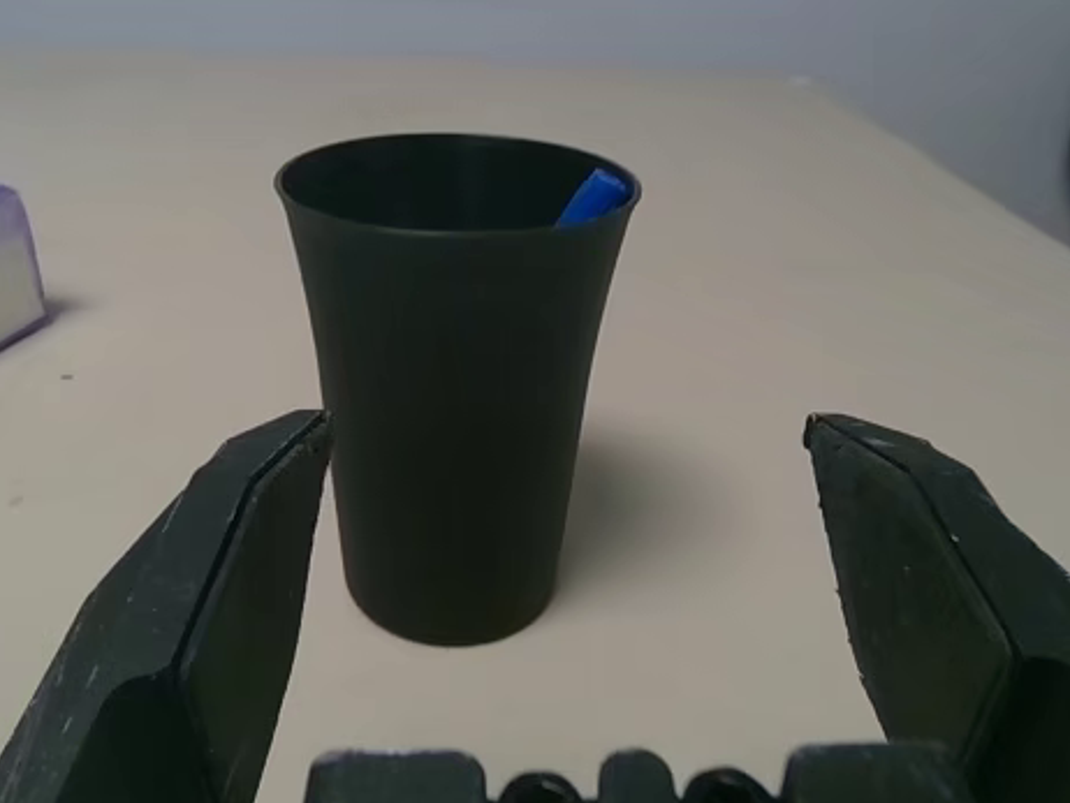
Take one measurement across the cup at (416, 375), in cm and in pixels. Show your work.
Real span ≈ 13.0 cm
Edge pixels: (365, 612), (469, 135)
Apparent span = √((469 - 365)² + (612 - 135)²) = 488 px
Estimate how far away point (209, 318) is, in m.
0.410
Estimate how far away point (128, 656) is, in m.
0.078
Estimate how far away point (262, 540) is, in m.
0.099
